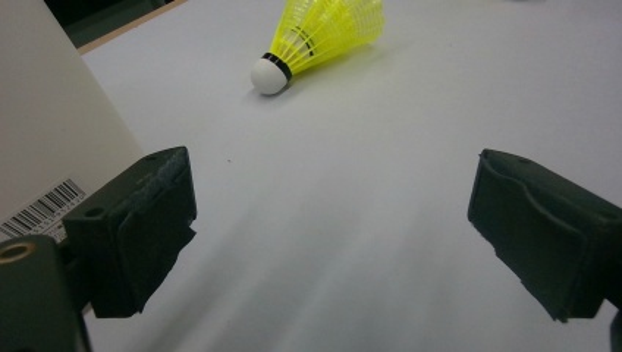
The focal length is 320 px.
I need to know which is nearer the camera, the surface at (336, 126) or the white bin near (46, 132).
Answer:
The white bin near (46, 132) is nearer the lens.
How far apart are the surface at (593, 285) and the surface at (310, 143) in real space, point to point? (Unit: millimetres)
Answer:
About 151 mm apart.
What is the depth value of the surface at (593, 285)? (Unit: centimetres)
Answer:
It's 6.1 cm away.
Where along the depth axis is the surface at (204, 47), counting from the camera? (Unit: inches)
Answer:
Around 12.7 in.
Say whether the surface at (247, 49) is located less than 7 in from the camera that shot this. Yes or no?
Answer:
No
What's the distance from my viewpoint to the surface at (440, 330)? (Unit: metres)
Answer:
It's about 0.114 m away.
